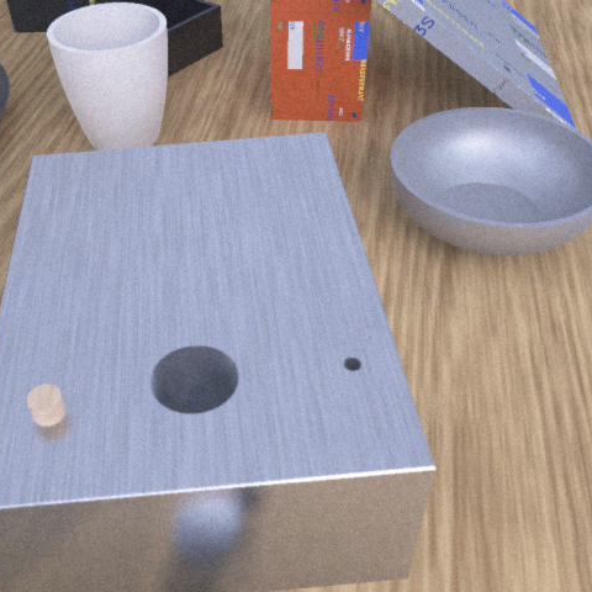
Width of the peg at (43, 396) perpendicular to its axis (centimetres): 1.1
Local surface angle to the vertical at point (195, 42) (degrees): 0
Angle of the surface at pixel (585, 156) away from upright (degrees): 7
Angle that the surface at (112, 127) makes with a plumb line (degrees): 13
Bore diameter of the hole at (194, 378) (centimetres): 3.2
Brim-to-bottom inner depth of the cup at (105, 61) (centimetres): 7.3
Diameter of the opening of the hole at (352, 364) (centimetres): 0.6
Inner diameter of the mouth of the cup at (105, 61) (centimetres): 6.8
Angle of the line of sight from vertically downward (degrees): 47
